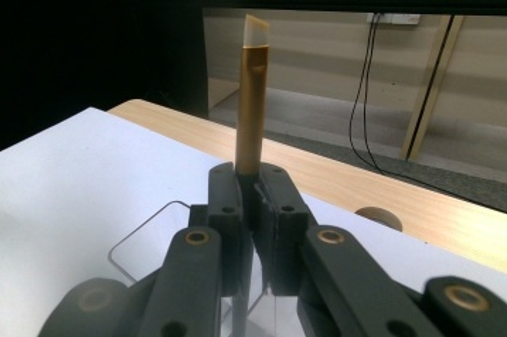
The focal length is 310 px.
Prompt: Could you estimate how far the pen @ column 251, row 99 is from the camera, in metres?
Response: approx. 0.090 metres

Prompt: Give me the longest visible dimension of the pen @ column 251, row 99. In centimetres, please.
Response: approx. 4.6 centimetres

